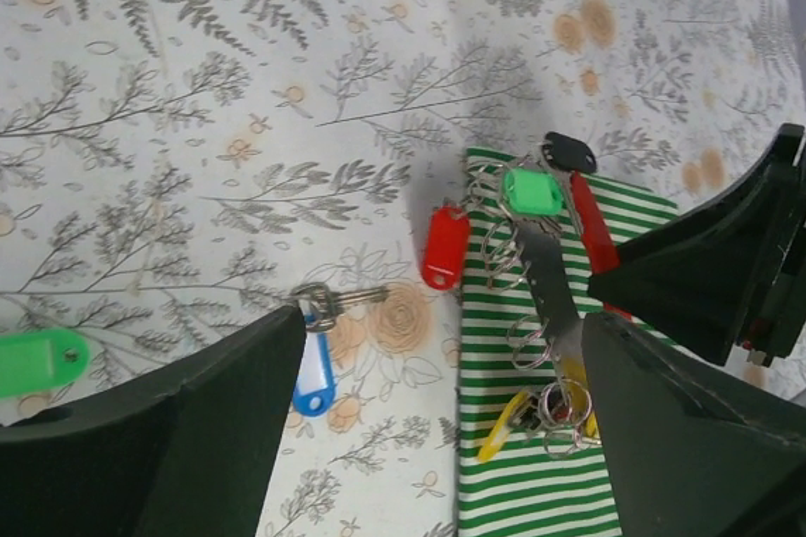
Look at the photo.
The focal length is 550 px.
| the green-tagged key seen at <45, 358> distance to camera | 20.2cm |
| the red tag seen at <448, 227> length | 4.8cm |
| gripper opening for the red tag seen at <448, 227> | 2.3cm |
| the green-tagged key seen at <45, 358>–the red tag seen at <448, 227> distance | 19.0cm |
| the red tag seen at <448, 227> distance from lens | 30.7cm |
